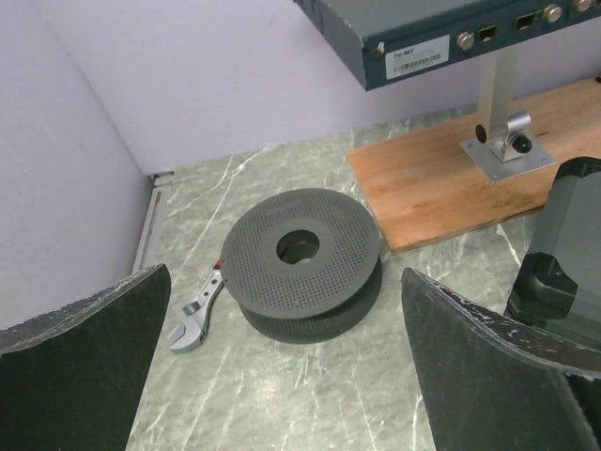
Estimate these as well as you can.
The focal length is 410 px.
When the surface at (321, 224) and the surface at (524, 23) are compared by distance to the camera, the closer is the surface at (524, 23).
Between the surface at (392, 344) and the surface at (362, 177), the one lying at greater depth is the surface at (362, 177).
Judging by eye, the surface at (304, 206) is 55 cm from the camera.
